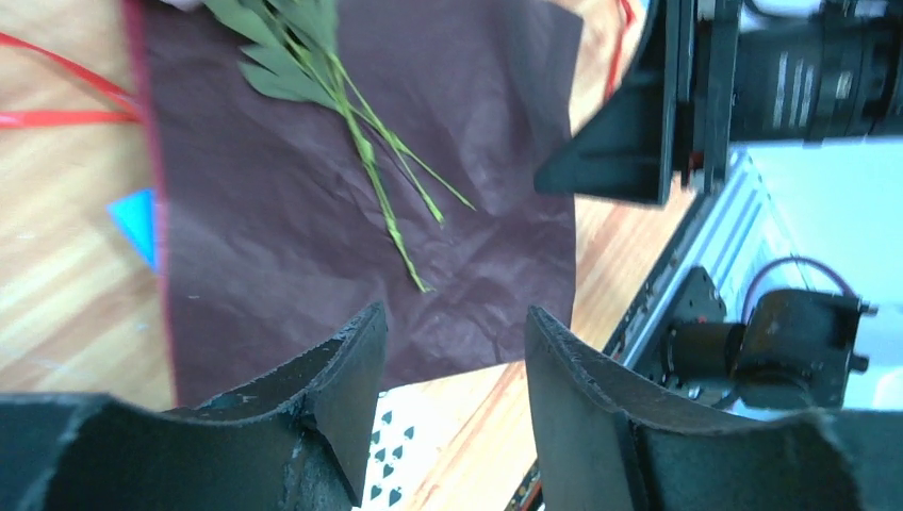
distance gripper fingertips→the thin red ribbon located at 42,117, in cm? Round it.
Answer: 22 centimeters.
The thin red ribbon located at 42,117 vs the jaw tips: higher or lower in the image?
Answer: Higher.
